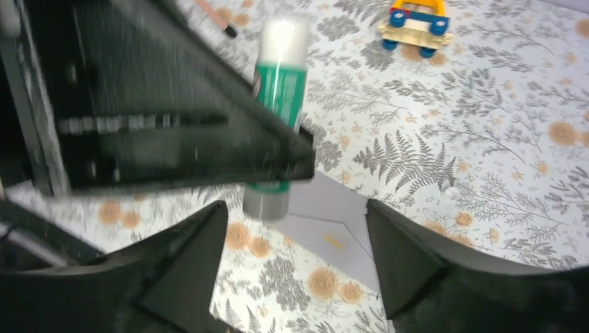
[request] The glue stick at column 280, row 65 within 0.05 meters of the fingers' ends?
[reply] No.
